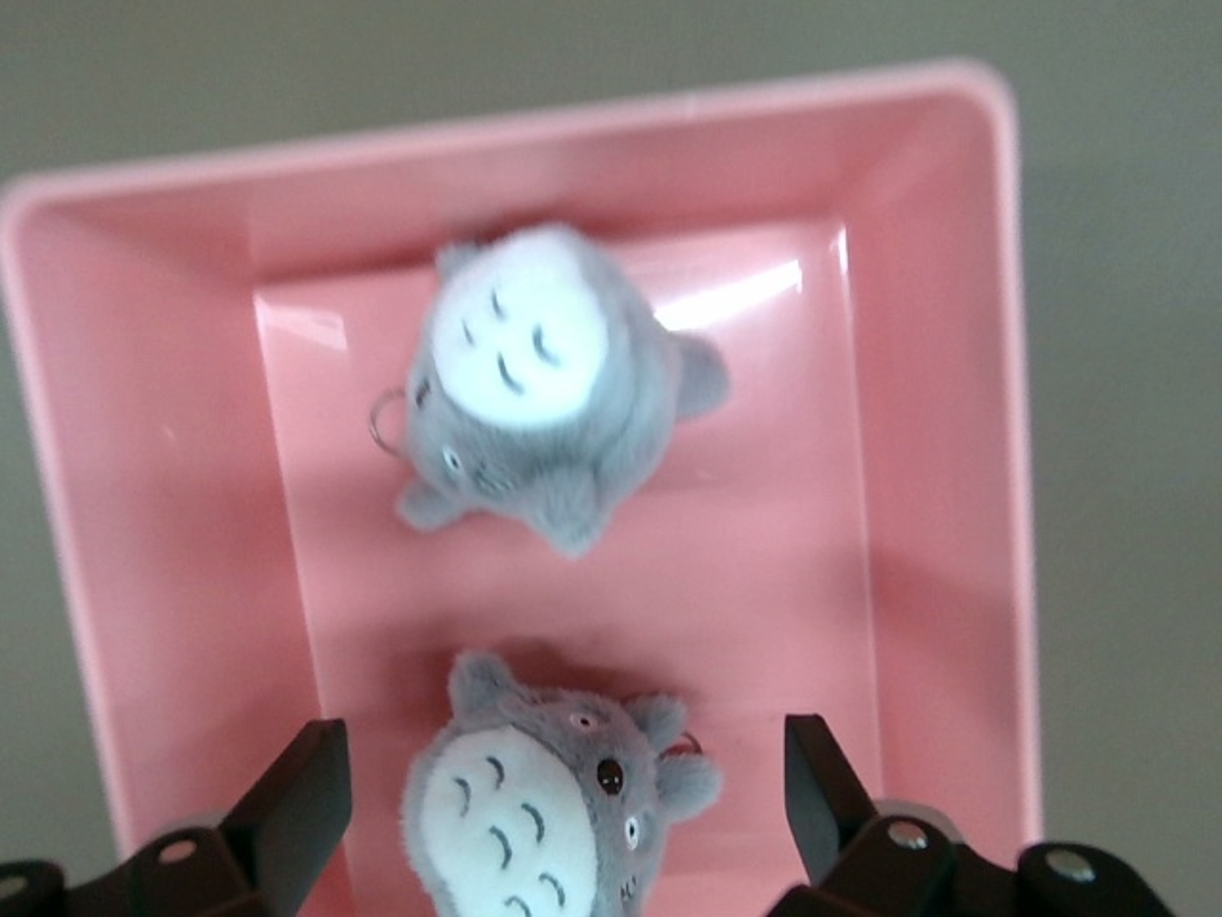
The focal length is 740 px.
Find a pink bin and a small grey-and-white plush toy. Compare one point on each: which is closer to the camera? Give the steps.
Pink bin: at (821, 554), depth ≈ 27.7 cm
Small grey-and-white plush toy: at (545, 801), depth ≈ 22.7 cm
Depths: 22.7 < 27.7
Answer: small grey-and-white plush toy
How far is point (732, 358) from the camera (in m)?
0.270
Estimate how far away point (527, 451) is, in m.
0.205
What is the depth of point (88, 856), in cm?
30.3
